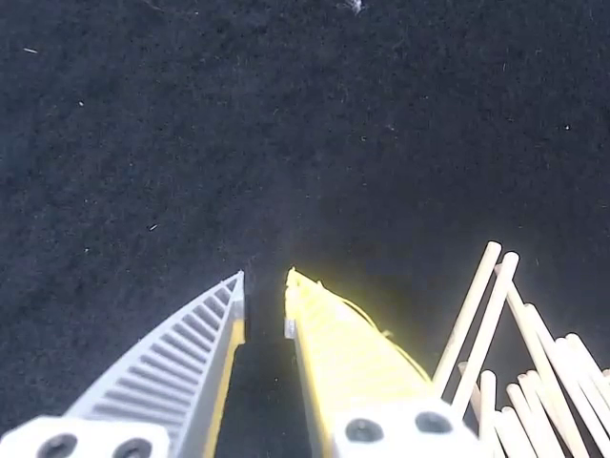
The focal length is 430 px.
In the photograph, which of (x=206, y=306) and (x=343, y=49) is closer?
(x=206, y=306)

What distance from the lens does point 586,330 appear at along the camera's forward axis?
188mm

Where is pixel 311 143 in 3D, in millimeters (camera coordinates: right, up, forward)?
(7, 32, 177)

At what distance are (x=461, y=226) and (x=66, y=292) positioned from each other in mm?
160

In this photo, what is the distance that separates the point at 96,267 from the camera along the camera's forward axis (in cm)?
16.6

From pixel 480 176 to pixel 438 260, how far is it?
0.04 m

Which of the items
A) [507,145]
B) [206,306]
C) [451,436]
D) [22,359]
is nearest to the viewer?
[451,436]

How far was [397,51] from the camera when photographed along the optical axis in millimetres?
182

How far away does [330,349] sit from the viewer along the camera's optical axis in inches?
3.93

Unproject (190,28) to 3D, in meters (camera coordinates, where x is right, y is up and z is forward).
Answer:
(-0.041, 0.077, 0.172)

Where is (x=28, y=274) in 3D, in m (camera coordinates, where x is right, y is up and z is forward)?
(-0.100, -0.019, 0.163)

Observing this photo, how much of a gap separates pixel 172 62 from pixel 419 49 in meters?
0.10

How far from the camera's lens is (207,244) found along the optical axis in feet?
0.56

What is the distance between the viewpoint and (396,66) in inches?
7.16

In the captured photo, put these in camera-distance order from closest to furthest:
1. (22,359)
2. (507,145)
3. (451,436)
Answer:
(451,436) → (22,359) → (507,145)

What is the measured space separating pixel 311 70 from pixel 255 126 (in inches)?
1.29

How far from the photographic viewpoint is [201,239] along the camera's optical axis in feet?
0.56

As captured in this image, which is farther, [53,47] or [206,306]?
[53,47]

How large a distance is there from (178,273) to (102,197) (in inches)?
1.62

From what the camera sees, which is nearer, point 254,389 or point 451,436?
point 451,436

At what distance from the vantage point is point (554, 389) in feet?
0.61

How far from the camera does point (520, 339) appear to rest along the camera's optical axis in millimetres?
185

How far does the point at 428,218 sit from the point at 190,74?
4.46 inches
